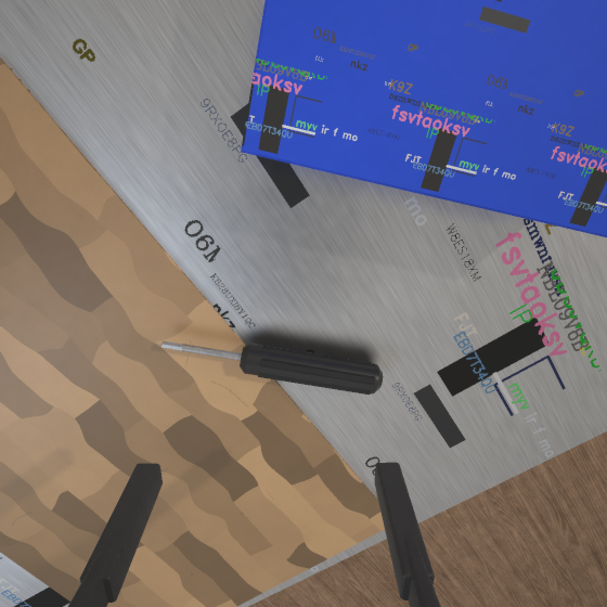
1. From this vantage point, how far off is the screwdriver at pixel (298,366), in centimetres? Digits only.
20.8
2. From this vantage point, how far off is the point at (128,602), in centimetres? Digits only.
29.0
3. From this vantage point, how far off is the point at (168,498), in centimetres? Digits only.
25.7
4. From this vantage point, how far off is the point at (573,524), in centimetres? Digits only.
156.8
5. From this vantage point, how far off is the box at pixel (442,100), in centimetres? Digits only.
13.3
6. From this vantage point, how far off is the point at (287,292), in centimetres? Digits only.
21.2
